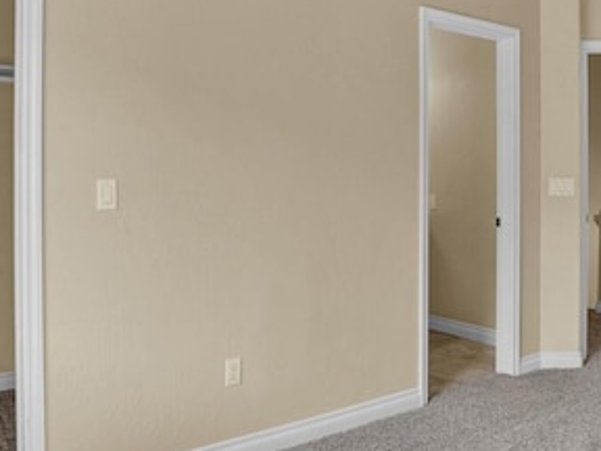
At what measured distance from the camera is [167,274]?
2870 mm

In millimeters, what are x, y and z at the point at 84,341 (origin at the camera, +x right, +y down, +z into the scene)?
(-796, 427, 2713)

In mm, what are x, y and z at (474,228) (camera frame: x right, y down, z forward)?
(1311, 20, 5025)

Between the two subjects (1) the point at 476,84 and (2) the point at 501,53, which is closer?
(2) the point at 501,53

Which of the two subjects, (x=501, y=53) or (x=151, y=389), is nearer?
(x=151, y=389)

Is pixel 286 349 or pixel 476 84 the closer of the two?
pixel 286 349

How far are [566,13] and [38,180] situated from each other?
129 inches

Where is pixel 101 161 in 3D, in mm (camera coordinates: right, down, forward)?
(-744, -247, 2689)

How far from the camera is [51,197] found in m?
2.60

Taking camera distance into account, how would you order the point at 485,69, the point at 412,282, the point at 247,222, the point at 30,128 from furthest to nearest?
the point at 485,69
the point at 412,282
the point at 247,222
the point at 30,128

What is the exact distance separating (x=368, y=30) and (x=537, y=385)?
228cm

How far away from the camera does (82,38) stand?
2626mm

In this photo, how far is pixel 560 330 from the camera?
4328mm

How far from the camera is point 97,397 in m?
2.76

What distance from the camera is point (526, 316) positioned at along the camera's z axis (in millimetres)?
4262

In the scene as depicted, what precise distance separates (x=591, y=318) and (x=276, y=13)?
4.13m

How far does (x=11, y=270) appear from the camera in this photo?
14.0ft

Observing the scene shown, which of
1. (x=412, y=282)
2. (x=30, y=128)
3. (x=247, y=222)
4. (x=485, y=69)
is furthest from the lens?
(x=485, y=69)

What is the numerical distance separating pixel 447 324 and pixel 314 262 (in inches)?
94.1

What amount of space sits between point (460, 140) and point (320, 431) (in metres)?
2.64

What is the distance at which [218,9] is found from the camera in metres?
2.92

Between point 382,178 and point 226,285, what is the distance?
1.01m

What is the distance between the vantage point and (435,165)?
17.5 feet
